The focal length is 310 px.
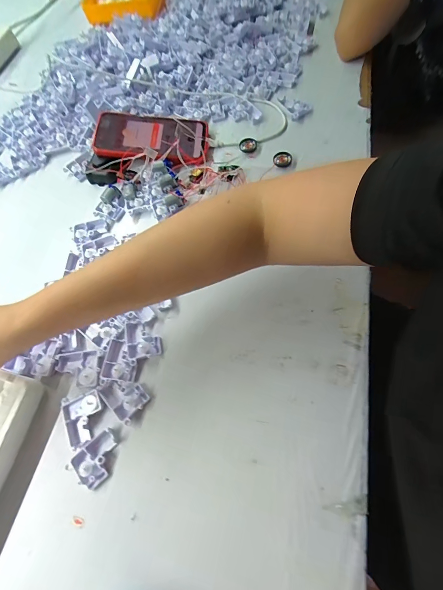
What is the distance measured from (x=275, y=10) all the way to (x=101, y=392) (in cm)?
69.1

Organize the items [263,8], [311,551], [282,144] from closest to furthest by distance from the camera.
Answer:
[311,551] < [282,144] < [263,8]

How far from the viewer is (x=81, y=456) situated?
0.307m

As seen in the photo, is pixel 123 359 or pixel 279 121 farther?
pixel 279 121

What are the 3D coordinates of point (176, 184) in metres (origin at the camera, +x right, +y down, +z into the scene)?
(-0.064, -0.156, 0.439)

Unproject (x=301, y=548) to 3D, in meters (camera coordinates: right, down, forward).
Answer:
(0.069, 0.218, 0.267)

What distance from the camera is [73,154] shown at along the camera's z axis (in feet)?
1.644

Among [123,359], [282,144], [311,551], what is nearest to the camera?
[311,551]

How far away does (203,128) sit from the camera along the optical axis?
1.554 ft

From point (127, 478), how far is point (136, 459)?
0.060ft

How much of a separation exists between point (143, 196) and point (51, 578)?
0.428 meters

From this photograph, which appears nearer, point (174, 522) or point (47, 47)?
point (174, 522)

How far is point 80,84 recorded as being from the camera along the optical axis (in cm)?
56.4

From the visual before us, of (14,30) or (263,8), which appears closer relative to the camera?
(263,8)

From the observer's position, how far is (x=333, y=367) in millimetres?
323

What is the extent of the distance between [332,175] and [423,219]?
75 mm

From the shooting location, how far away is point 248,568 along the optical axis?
0.265 meters

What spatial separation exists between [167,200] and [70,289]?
217 mm

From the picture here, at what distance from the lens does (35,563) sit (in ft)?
0.940

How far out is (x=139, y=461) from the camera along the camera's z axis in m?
0.310

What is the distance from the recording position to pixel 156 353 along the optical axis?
0.347 m

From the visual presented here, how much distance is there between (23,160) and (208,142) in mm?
300

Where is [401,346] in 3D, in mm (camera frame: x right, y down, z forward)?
(161, 46, 278)
